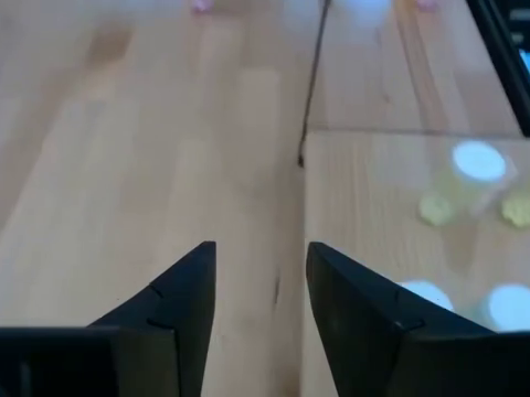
Operator: Determine the physical width of the round white cap near 479,160.
Robot: 2.8 cm
